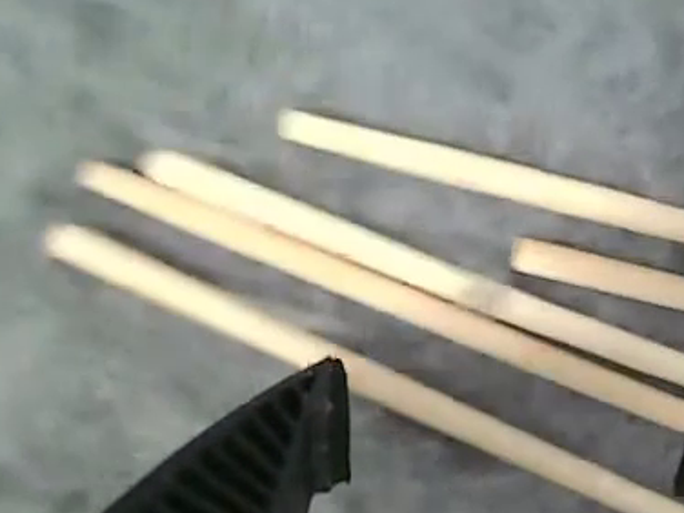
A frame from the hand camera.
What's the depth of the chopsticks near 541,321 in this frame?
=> 157 mm
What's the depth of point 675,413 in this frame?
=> 165 mm
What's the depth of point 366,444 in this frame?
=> 160 mm
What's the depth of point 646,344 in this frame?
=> 162 mm
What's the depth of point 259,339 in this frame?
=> 150 mm
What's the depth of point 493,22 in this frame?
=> 146 mm
